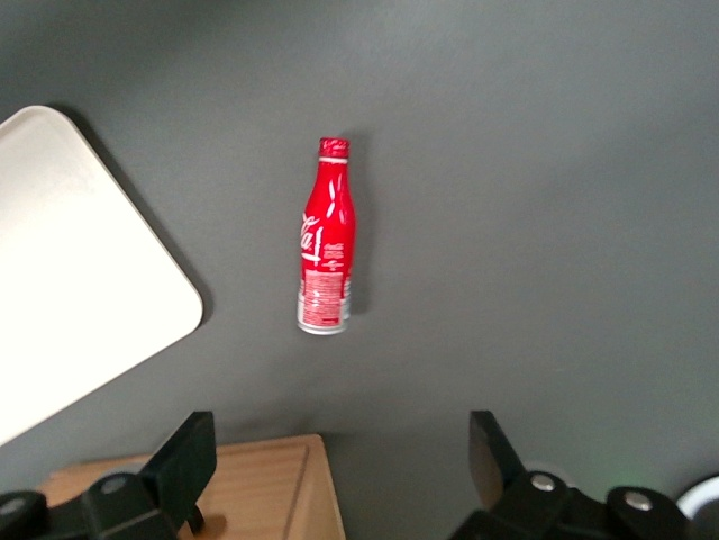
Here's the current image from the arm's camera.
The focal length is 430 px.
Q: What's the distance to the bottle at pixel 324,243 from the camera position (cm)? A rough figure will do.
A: 40
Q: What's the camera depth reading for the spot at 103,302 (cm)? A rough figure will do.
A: 47
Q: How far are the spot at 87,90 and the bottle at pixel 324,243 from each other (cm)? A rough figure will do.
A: 27
